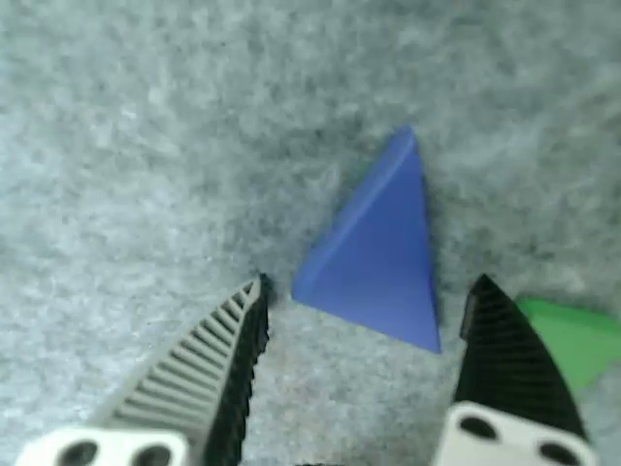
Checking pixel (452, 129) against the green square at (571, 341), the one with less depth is pixel (452, 129).
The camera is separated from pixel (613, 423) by 16.5 cm.
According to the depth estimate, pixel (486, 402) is 8.2 cm from the camera.
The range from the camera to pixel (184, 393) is 8.5 cm.
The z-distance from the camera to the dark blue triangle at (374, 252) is 11.1 cm.
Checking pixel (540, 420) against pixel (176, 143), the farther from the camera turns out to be pixel (176, 143).
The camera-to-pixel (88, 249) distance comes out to 11.5 cm.
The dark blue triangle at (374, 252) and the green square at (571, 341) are 7.0 cm apart.
